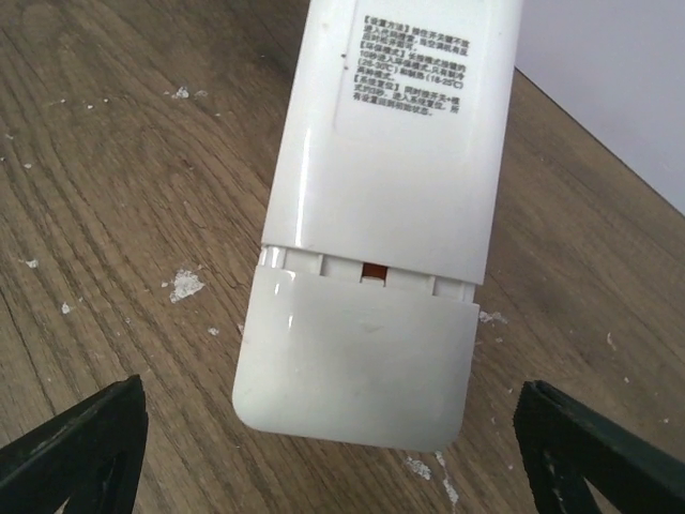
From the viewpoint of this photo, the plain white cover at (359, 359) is 0.092 m away.
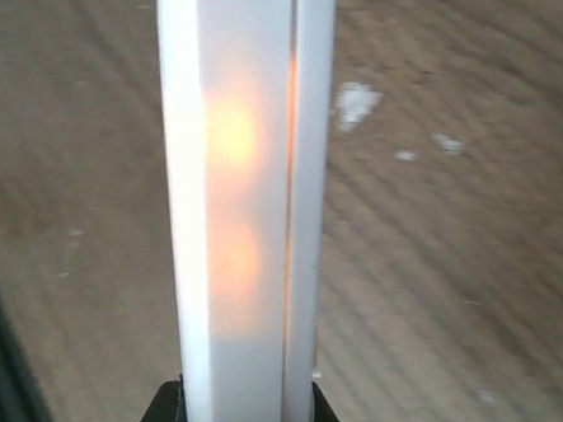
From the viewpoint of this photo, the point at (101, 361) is 0.274 m away.
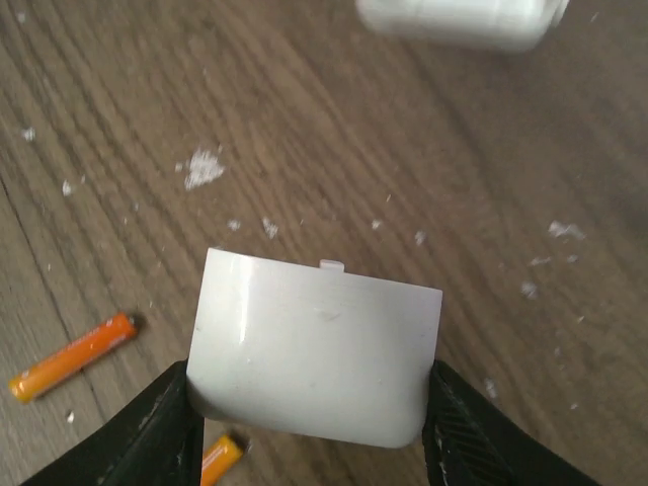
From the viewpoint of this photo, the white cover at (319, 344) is 0.086 m away.
